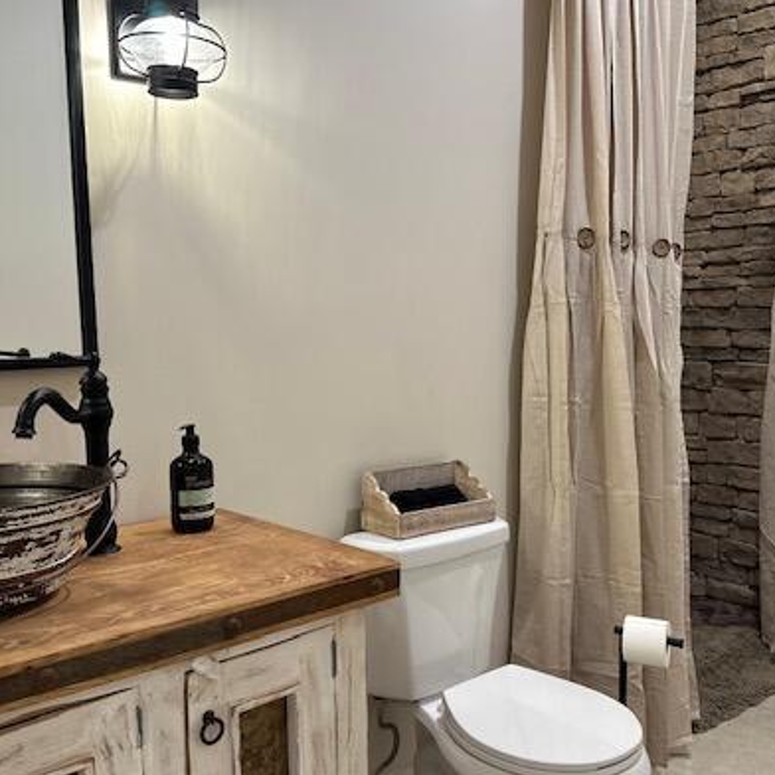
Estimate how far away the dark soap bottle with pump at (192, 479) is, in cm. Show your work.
Endpoints: (189, 423), (193, 533)
True size ≈ 19.4 cm
Size in pixels = √((193 − 189)² + (533 − 423)²) = 110 px
Focal length ≈ 910 px
Depth = focal length × true size ÷ size in pixels = 910 × 19.4 ÷ 110 = 160.5 cm
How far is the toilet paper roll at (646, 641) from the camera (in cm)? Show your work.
Endpoints: (646, 617), (646, 666)
True size ≈ 11.3 cm
Size in pixels = 666 − 617 = 49 px
Depth = focal length × true size ÷ size in pixels = 910 × 11.3 ÷ 49 = 209.9 cm
